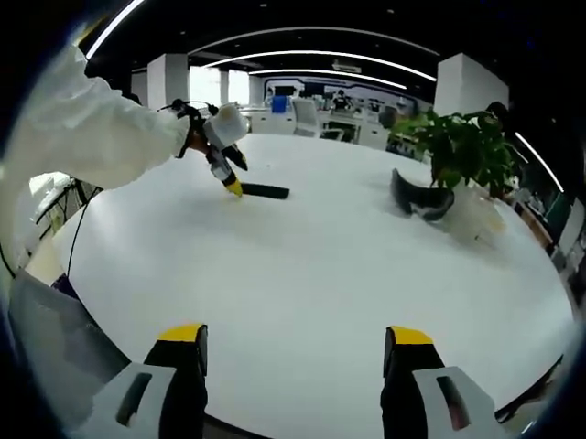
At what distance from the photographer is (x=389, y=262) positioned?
0.285 meters

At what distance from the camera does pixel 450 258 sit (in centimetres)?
29.2

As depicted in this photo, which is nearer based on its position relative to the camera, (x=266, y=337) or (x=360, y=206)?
(x=266, y=337)

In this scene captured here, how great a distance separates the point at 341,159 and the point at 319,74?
553.9cm

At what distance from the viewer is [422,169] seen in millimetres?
753

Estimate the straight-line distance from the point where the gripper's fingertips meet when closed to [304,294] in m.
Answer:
0.111

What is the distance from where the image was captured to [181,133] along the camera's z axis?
27.0 cm

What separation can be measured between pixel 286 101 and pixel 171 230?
10.761 feet

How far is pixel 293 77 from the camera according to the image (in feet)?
14.222

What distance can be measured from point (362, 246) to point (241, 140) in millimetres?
877

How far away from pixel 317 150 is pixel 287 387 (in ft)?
2.686

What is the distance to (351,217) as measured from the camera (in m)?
0.379

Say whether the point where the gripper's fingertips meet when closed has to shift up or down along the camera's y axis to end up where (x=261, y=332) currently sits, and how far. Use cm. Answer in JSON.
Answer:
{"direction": "down", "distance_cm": 5.3}

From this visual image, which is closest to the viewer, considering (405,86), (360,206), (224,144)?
(224,144)

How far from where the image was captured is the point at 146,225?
0.328 metres

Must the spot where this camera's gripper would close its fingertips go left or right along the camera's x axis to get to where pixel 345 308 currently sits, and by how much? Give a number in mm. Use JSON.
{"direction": "right", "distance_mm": 52}

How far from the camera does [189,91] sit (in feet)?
10.356

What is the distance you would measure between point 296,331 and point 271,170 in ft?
1.539

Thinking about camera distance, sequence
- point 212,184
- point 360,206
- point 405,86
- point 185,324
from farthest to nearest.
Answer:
point 405,86, point 212,184, point 360,206, point 185,324

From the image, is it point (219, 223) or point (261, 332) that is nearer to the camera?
point (261, 332)

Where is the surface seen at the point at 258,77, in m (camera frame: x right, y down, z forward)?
(-1.114, -4.944, 4.462)

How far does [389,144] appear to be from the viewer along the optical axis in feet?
7.766

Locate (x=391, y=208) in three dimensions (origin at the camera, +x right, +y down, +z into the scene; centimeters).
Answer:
(23.5, -6.5, 42.2)

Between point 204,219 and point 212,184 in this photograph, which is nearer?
point 204,219

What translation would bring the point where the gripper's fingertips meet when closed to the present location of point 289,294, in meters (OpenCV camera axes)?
(-0.017, 0.020, 0.109)

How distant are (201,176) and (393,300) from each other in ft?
1.865

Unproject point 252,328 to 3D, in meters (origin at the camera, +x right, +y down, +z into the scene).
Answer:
(-0.047, 0.106, 0.196)
